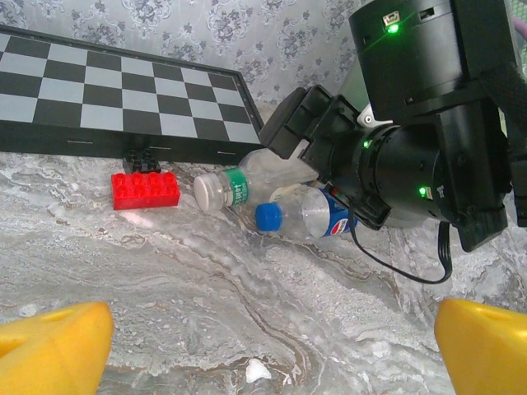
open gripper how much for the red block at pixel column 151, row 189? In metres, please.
0.036 m

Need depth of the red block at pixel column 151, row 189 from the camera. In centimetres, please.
32.5 cm

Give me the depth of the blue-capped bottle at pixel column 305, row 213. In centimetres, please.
33.8 cm

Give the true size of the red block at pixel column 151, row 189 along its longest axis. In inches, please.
2.5 in

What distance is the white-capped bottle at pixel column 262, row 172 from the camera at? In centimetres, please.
35.9 cm

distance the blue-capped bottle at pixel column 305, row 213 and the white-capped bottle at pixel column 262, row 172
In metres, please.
0.067 m

